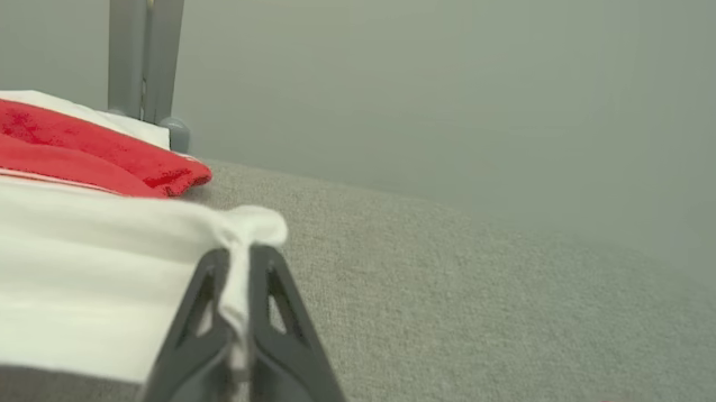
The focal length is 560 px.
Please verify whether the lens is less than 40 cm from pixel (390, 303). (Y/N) Y.
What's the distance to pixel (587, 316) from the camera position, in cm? 32.3
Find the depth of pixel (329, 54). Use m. 0.595
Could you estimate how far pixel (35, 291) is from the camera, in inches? 4.5
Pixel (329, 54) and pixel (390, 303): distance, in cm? 38.6
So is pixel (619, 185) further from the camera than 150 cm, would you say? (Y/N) N.
